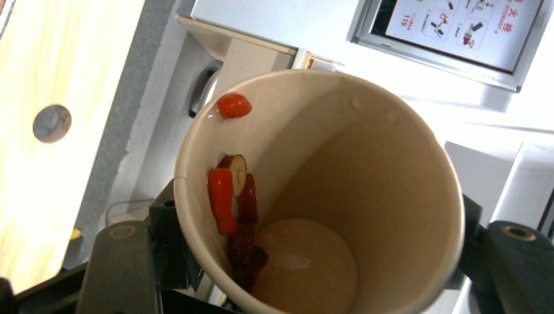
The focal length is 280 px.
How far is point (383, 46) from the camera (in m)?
1.36
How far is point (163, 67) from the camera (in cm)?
152.3
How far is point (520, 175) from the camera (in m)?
1.73
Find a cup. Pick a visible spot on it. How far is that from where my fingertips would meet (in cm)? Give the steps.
Where the fingertips would meet: at (298, 173), depth ≈ 11.2 cm
Cup: at (361, 237), depth ≈ 13.3 cm
Ahead = object depth - fingertip depth = 13.3 - 11.2 = 2.1 cm
Right of the fingertips ≈ 3.1 cm
Down from the fingertips ≈ 3.1 cm
Distance = sqrt(ahead^2 + right^2 + down^2) = sqrt(2.1^2 + 3.1^2 + 3.1^2) = 4.9 cm
